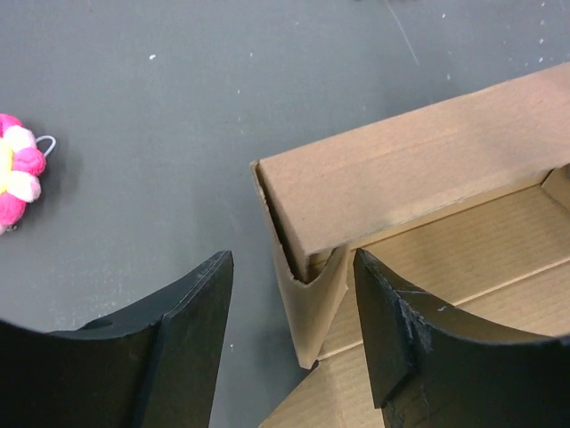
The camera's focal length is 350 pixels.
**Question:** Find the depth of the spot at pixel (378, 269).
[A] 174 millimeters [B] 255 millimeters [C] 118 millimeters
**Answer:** C

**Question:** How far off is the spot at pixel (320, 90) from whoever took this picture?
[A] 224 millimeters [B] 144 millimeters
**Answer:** A

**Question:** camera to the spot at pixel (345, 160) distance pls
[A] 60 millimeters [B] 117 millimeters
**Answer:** B

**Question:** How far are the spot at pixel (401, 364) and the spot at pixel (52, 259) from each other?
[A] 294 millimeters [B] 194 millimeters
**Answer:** B

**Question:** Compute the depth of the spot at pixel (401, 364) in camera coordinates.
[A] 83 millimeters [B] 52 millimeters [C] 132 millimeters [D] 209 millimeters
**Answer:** A

